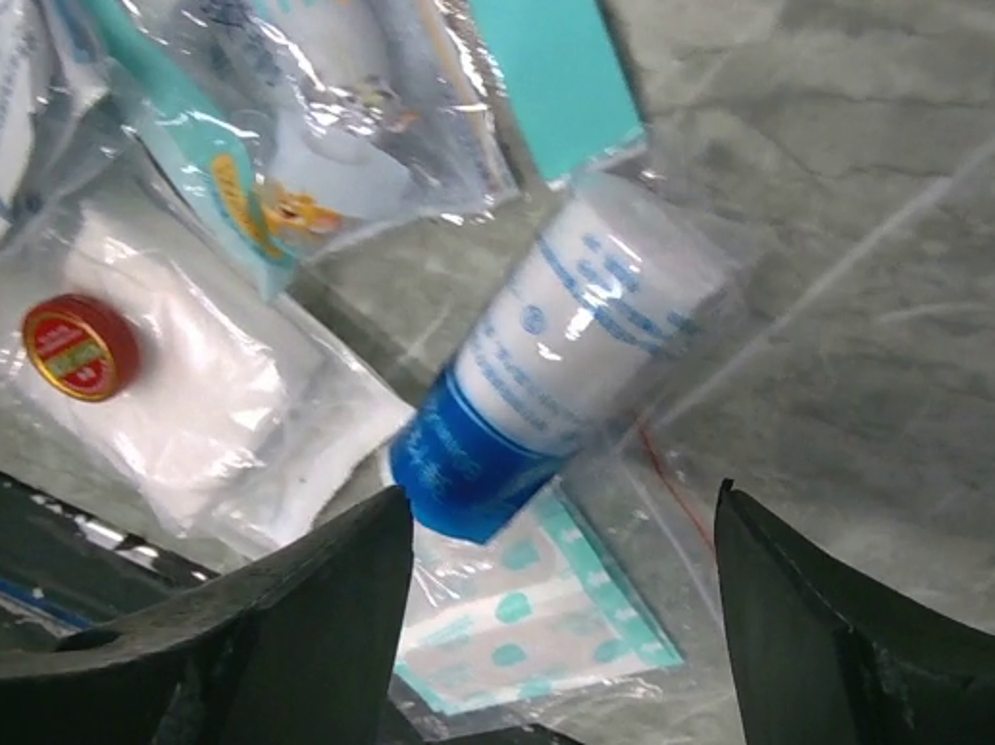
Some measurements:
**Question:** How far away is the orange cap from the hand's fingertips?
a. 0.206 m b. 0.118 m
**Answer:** b

